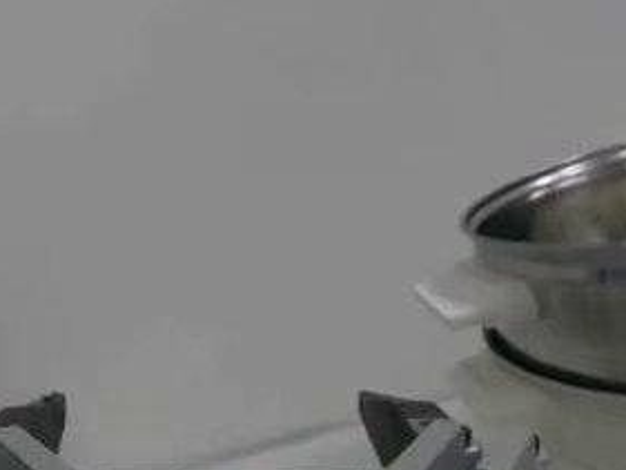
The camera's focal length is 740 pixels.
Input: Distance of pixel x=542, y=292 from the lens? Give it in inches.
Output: 15.4 in or so.
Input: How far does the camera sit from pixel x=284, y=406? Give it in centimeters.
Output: Looks like 76.0 cm.
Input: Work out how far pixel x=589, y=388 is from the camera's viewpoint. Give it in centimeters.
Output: The camera is 38.4 cm from pixel x=589, y=388.
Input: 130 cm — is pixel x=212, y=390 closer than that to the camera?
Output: Yes
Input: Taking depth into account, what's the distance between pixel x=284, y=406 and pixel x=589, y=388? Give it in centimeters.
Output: Roughly 42.2 cm.
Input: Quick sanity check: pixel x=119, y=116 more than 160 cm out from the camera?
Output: No
